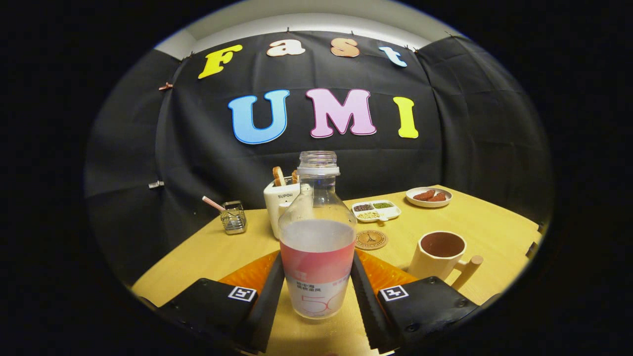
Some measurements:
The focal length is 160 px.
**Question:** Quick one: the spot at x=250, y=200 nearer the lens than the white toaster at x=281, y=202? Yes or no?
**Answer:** No.

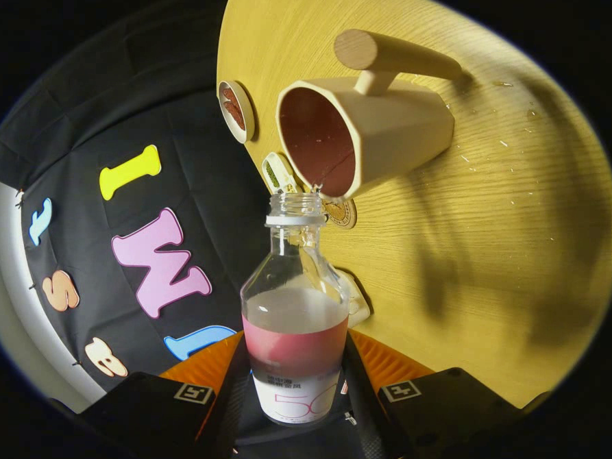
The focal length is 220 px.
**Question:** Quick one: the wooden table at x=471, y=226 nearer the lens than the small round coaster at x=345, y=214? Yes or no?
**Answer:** Yes.

